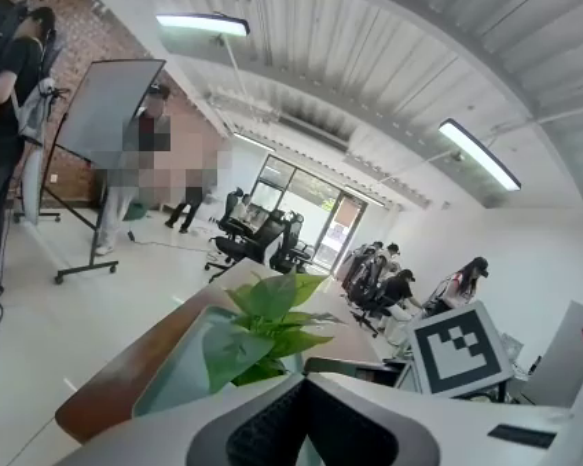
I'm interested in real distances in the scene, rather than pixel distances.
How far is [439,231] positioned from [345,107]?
10.151 feet

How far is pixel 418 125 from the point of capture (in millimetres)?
2536

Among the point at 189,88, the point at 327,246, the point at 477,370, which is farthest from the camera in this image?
the point at 327,246

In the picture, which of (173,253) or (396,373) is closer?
(396,373)

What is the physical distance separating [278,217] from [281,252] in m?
0.461

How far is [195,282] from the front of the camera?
7.282 ft

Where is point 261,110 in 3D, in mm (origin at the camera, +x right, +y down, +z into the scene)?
(-631, -2569, 4151)

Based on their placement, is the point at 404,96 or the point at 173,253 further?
the point at 173,253

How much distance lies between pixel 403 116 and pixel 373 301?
272.2 cm

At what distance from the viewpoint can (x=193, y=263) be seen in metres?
2.684

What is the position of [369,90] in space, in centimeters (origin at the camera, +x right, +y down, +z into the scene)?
(96.8, -191.1, 241.9)

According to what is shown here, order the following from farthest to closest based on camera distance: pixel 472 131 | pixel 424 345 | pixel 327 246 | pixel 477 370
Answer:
pixel 327 246
pixel 472 131
pixel 424 345
pixel 477 370

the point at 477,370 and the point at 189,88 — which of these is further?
the point at 189,88

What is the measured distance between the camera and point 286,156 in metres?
5.283

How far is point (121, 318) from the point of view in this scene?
46.07 inches

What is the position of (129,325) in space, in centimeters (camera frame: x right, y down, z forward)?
(-114.0, 59.2, 116.2)

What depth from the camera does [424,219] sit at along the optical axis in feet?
14.788

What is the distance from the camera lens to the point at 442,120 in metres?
2.150

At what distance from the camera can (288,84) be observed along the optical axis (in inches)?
109.69

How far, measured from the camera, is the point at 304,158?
17.229 ft

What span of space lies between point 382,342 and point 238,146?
5.610 meters

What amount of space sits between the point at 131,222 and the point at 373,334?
4373 millimetres

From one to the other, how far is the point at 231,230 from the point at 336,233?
2.996 meters
